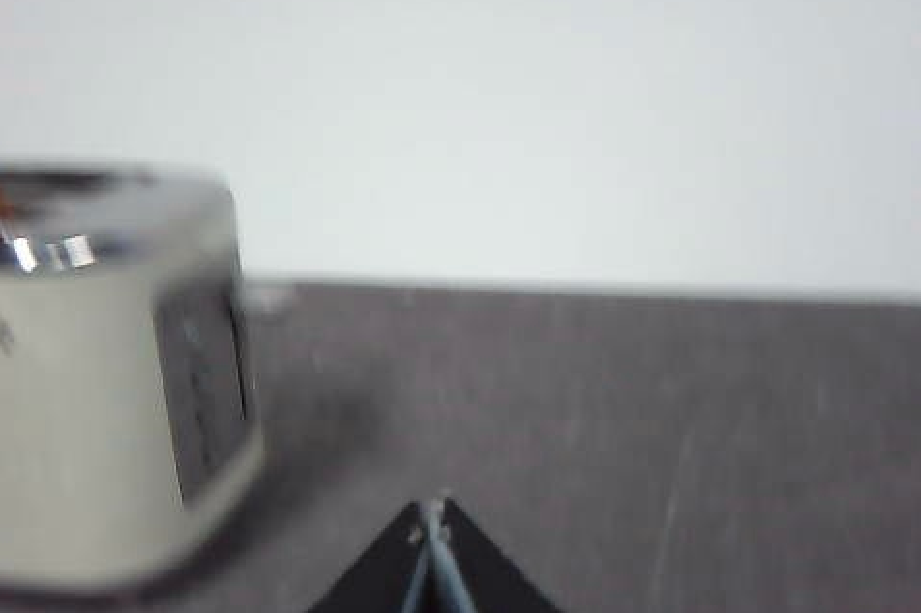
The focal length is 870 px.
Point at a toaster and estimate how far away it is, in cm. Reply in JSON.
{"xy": [31, 405], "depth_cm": 35.1}
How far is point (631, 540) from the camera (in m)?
0.448
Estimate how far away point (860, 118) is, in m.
0.698
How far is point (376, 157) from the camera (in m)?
0.784
